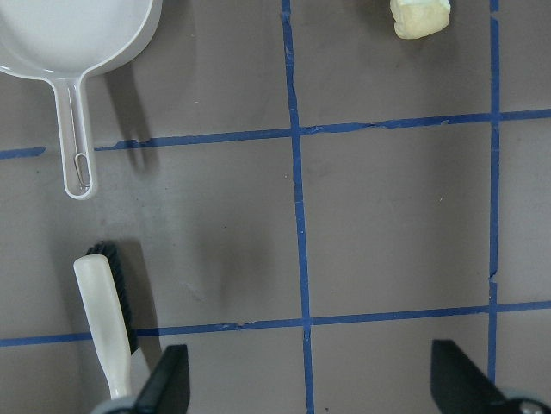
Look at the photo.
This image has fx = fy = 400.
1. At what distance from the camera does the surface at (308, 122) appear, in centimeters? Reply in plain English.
The surface at (308, 122) lies at roughly 47 centimeters from the camera.
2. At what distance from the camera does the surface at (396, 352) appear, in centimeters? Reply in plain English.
The surface at (396, 352) lies at roughly 52 centimeters from the camera.
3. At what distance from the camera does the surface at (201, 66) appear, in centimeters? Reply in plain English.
The surface at (201, 66) lies at roughly 46 centimeters from the camera.
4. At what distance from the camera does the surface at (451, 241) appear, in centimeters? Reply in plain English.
The surface at (451, 241) lies at roughly 49 centimeters from the camera.
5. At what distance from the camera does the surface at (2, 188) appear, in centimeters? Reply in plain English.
The surface at (2, 188) lies at roughly 49 centimeters from the camera.
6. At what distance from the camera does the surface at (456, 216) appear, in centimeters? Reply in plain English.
The surface at (456, 216) lies at roughly 49 centimeters from the camera.
